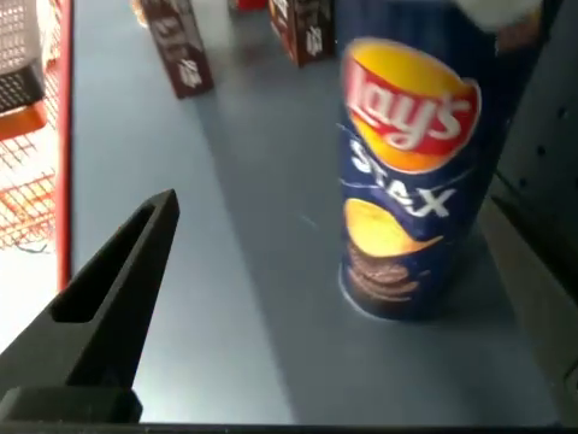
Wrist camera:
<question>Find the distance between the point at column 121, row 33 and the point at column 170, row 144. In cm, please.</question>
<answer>I'd say 24.5 cm.</answer>
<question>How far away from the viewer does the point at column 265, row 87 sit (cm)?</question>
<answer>Close to 41.7 cm.</answer>
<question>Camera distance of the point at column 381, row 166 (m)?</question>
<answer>Depth: 0.152 m.</answer>
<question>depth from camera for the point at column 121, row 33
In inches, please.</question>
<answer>That's 20.7 in.</answer>
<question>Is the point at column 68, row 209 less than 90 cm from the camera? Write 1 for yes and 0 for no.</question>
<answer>1</answer>
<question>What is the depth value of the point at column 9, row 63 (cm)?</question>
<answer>About 64.1 cm.</answer>
